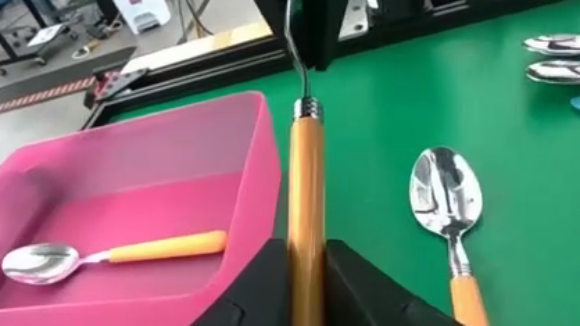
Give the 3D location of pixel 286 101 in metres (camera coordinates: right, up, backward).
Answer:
(-0.004, 0.060, -0.446)

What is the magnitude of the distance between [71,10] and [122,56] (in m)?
1.307

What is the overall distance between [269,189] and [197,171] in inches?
3.75

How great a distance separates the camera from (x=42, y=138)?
266.2cm

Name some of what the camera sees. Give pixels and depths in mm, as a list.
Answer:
- silver-bowled spoon (304,190): 104 mm
- pink bin (24,217): 388 mm

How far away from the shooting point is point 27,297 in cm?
33.0

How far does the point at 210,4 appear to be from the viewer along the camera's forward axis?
141.58 inches

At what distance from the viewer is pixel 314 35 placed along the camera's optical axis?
17.0cm

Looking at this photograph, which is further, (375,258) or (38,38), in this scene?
(38,38)

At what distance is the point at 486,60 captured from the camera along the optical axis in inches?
15.47

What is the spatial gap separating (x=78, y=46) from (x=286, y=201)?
407.4 centimetres

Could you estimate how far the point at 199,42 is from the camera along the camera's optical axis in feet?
2.117

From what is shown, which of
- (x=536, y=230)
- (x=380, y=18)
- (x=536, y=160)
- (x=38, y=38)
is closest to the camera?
(x=536, y=230)

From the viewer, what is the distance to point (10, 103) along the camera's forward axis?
3.297 meters

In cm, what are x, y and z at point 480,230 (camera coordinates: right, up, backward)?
(10.9, -3.9, -26.3)

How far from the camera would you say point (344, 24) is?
0.488m

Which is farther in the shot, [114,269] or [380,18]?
[380,18]

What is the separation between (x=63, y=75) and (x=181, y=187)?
3497 millimetres
